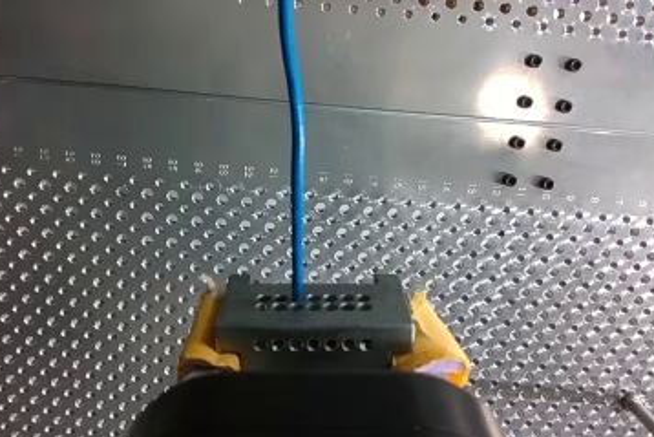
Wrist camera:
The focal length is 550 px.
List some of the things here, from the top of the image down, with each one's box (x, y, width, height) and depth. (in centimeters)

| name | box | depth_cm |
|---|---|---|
| black screw | [564, 59, 19, 14] | 41.1 |
| black screw | [546, 139, 17, 13] | 42.7 |
| black screw | [499, 174, 18, 13] | 43.8 |

